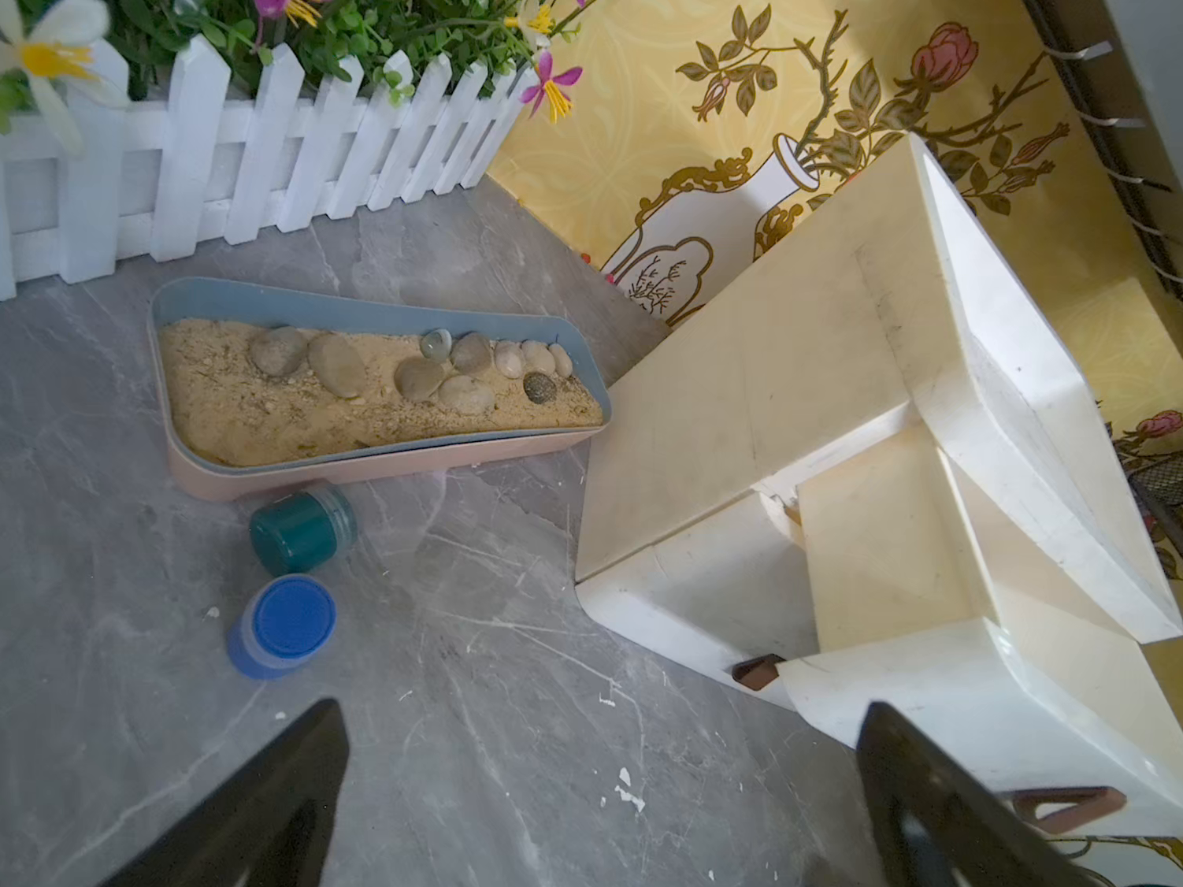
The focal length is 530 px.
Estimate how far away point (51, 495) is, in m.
0.21
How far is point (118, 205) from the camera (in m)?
0.23
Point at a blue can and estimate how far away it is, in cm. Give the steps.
Position in the image: (283, 628)
Opposite edges: (252, 599), (310, 657)
Span in pixels = √((310 − 252)² + (657 − 599)²) = 82 px
Real span ≈ 3.1 cm
Distance = focal length × real span ÷ span in pixels = 530 × 3.1 ÷ 82 = 20.0 cm
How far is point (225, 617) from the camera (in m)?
0.23
